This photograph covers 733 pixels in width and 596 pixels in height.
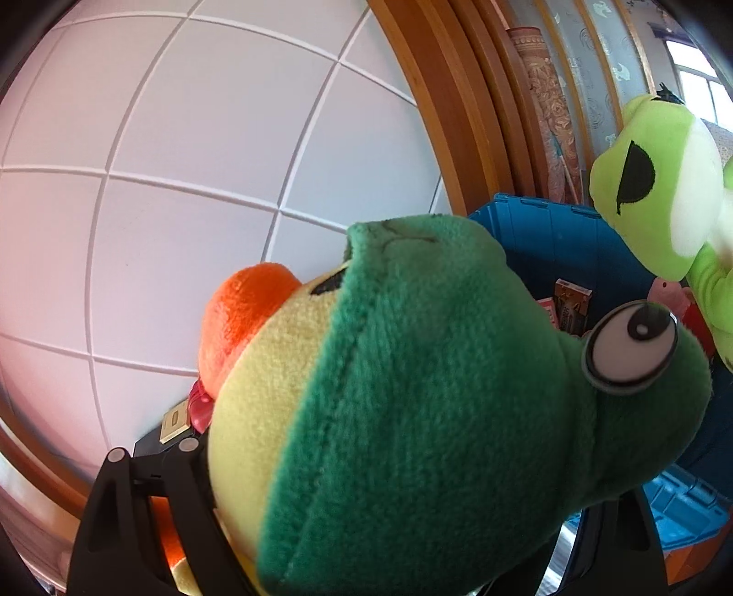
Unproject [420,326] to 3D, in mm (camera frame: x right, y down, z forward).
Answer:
(12, 3, 59)

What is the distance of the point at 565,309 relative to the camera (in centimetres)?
49.2

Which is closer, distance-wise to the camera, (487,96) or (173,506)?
(173,506)

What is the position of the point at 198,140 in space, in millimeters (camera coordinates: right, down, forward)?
(-349, -356, 432)

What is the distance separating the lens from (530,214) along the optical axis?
48.4 centimetres

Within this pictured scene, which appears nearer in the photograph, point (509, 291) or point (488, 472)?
point (488, 472)

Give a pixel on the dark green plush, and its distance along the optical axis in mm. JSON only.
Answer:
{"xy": [412, 390], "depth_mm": 54}

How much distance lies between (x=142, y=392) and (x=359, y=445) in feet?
2.509

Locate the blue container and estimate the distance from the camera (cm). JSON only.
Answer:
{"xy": [550, 239], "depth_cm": 47.1}

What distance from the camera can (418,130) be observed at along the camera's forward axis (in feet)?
2.209

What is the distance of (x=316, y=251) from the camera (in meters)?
0.661

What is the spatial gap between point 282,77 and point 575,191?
3.860 feet

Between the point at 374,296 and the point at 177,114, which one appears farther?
the point at 177,114

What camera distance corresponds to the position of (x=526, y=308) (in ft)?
0.220

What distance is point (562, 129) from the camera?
2.482 feet

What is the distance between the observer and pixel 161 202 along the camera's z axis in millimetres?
440

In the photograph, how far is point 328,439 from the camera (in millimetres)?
51

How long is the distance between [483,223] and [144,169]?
735mm
